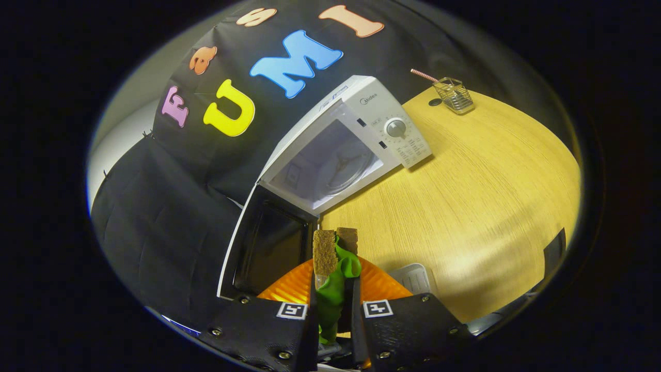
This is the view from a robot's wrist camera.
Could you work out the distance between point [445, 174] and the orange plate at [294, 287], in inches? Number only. 14.0
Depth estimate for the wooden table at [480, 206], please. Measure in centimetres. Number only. 21.5
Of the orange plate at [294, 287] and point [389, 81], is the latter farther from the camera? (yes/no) Yes
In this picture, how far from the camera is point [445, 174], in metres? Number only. 0.306
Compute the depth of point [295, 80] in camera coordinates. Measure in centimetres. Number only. 55.7
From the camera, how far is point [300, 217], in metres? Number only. 0.459
